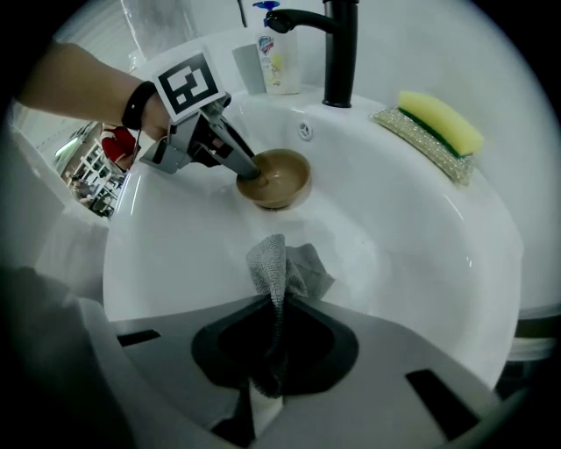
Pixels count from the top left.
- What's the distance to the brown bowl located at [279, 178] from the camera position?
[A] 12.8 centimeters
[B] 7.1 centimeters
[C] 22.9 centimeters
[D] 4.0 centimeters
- [C] 22.9 centimeters
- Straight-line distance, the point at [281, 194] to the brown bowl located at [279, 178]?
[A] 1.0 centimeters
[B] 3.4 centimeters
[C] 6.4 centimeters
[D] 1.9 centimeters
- [B] 3.4 centimeters
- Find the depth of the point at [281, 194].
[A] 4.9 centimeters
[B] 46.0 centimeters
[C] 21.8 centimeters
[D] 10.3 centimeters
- [C] 21.8 centimeters
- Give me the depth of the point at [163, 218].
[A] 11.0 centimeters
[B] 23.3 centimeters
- [B] 23.3 centimeters
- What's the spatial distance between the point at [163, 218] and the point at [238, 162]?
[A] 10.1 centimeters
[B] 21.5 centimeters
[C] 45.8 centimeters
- [B] 21.5 centimeters
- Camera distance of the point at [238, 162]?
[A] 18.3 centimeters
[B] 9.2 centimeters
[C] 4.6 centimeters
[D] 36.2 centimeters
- [A] 18.3 centimeters
